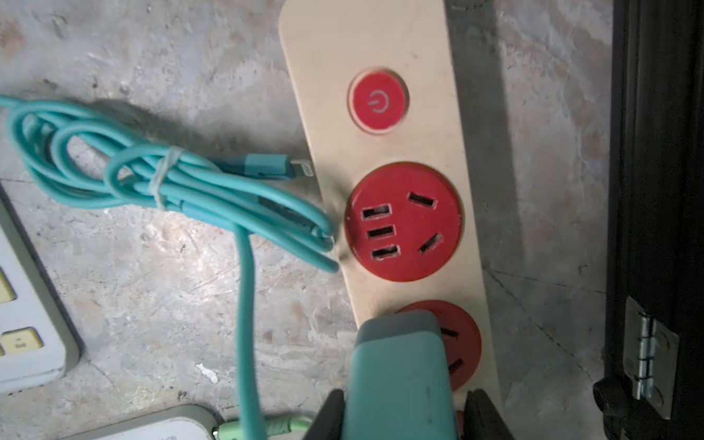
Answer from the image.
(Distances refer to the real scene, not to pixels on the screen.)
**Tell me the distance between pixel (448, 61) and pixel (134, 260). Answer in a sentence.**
The distance is about 13.9 centimeters.

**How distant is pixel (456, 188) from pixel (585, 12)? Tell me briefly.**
Just about 7.7 centimeters.

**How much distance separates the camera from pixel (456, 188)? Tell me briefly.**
Roughly 10.6 centimeters.

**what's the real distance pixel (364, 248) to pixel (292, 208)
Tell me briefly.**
Somewhere around 2.5 centimeters.

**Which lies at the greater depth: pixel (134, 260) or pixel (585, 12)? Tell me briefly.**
Pixel (134, 260).

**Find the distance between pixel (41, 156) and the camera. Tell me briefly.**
13.5 centimeters.

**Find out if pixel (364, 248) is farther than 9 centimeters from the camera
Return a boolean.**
true

